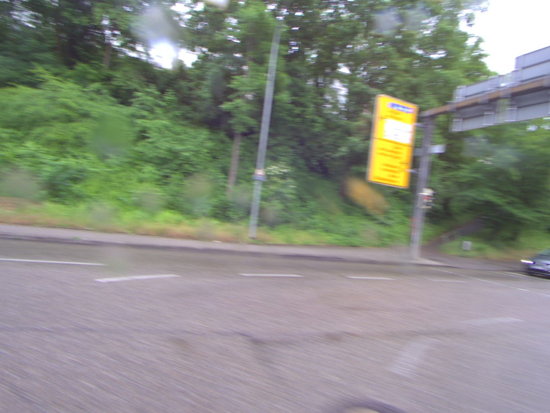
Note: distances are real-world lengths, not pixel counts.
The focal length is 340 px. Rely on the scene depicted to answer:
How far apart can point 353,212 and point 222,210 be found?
8.43 m

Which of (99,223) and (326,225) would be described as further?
(326,225)

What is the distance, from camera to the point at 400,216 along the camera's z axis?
2254cm

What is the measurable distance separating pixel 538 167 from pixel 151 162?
23685mm

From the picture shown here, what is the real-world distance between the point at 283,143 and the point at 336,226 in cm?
552

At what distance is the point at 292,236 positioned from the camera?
14488 millimetres

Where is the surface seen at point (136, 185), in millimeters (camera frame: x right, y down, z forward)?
(-6234, -911, 15460)

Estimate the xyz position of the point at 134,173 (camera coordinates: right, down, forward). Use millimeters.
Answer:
(-6671, -1504, 16434)

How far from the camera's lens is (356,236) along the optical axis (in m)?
17.3

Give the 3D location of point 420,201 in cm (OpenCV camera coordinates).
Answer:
(641, -21, 1479)

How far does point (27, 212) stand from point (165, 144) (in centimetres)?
677

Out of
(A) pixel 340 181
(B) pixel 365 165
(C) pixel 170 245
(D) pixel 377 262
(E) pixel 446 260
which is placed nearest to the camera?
(C) pixel 170 245

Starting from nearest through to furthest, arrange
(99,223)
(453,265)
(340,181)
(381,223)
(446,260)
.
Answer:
(99,223) → (453,265) → (446,260) → (381,223) → (340,181)

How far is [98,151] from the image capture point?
16748 millimetres

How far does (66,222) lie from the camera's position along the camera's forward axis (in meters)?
11.3

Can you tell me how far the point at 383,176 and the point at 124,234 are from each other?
33.4ft

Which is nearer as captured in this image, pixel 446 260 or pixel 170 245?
pixel 170 245

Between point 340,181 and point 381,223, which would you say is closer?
point 381,223

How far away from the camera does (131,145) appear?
1721cm

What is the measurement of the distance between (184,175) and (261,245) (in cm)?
610

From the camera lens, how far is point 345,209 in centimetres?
2121

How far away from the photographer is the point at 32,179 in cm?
1395

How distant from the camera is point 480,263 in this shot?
1720 centimetres
